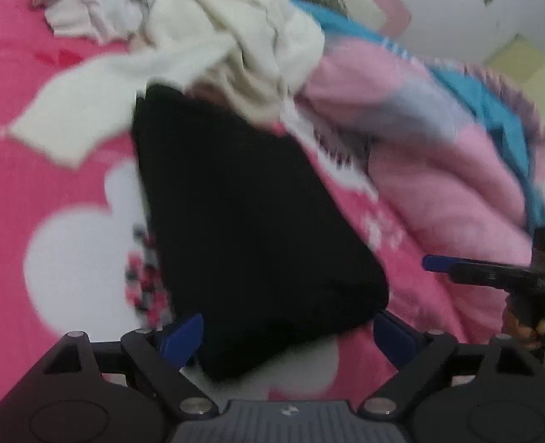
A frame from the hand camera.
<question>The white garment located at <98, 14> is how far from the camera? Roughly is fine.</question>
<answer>30 centimeters</answer>
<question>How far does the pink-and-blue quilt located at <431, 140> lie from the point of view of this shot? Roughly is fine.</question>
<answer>49 centimeters</answer>
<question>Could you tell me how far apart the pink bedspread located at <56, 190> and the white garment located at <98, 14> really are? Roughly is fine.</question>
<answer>29 centimeters</answer>
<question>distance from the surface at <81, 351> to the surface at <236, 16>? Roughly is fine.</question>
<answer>46 centimeters</answer>
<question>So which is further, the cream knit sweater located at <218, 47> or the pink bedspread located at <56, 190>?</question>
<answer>the cream knit sweater</answer>
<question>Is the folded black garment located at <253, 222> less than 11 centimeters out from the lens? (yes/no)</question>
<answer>no</answer>
